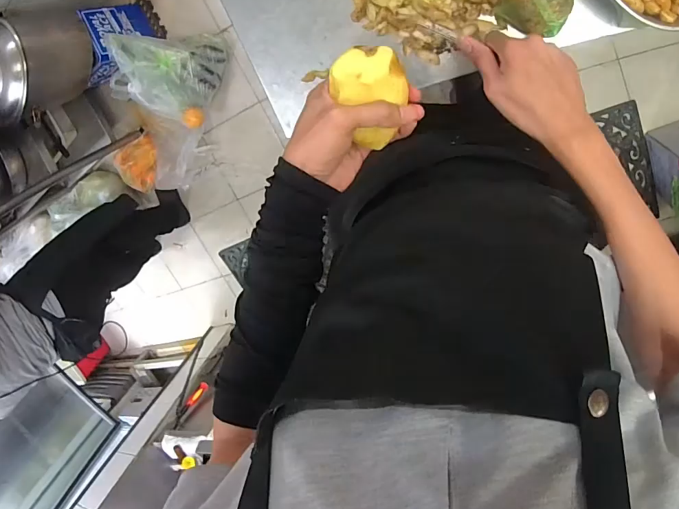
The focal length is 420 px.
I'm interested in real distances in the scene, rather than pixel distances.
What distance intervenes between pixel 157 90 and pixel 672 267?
1.434m

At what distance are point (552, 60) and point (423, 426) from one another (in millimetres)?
333

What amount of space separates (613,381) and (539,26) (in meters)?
0.358

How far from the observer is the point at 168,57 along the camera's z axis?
1186 millimetres

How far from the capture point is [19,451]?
162.2 centimetres

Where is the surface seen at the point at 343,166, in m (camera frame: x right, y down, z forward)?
(0.004, -0.079, 0.378)

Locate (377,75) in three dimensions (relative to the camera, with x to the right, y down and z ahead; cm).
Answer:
(3.3, -15.0, 33.0)

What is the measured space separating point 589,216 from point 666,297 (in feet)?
0.377

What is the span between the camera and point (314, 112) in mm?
348

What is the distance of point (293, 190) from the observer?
354 millimetres

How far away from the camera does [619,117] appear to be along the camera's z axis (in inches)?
43.88

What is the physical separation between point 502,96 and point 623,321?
255 millimetres

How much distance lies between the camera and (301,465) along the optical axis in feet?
0.695

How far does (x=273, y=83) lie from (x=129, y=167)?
1396mm

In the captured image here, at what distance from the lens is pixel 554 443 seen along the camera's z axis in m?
0.172

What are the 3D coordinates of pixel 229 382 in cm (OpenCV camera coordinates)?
(-10.7, 12.6, 39.2)

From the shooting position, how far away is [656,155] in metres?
1.065

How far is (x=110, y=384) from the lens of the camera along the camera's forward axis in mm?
2334
